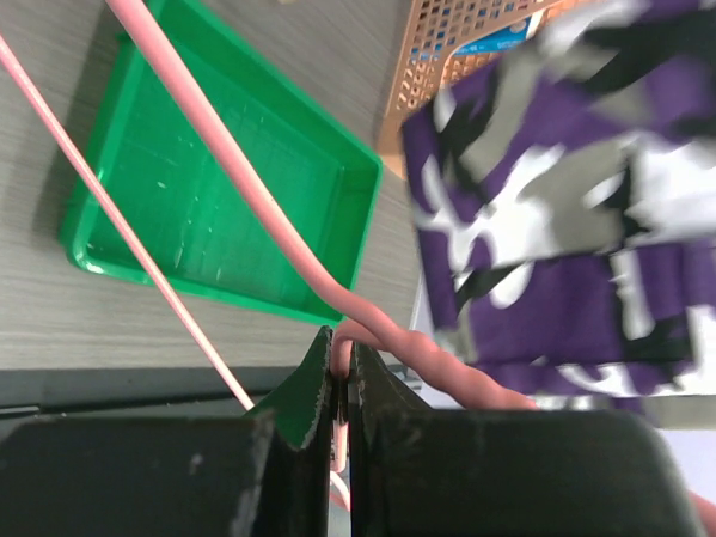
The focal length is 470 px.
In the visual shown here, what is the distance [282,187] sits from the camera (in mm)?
594

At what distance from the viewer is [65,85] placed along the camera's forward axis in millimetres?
380

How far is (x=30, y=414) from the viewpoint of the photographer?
39.2 centimetres

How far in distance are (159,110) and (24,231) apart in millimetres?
163

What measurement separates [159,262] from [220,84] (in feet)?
0.652

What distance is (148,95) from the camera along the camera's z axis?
1.429 ft

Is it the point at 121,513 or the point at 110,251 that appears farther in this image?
the point at 110,251

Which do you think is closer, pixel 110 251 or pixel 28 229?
pixel 28 229

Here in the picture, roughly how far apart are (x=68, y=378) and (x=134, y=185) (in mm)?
186

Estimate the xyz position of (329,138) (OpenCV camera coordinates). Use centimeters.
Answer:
(-3.7, -16.7, 60.7)

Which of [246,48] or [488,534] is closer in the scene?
[488,534]

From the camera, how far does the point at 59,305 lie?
0.397 meters

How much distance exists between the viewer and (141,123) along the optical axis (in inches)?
17.07

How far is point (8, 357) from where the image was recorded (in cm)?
37.0

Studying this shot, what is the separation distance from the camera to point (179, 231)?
1.580 feet

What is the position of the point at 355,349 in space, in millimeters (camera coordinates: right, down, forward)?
(-1, 21, 120)

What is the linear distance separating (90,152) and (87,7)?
0.123 meters

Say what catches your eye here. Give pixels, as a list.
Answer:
- trousers (569, 227)
- hanger (233, 156)
